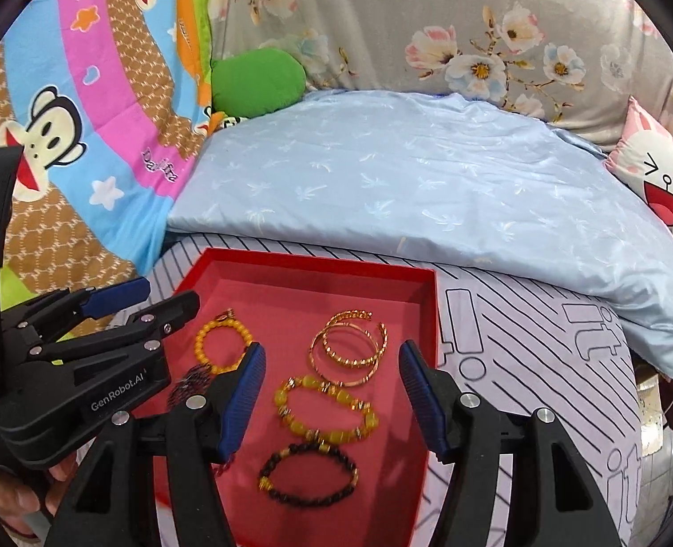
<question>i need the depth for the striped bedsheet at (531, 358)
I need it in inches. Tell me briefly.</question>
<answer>The striped bedsheet at (531, 358) is at a depth of 8.1 inches.</answer>
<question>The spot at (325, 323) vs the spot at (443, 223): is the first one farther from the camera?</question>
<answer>No.</answer>
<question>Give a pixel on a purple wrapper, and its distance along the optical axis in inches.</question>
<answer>The camera can't see the purple wrapper from here.</answer>
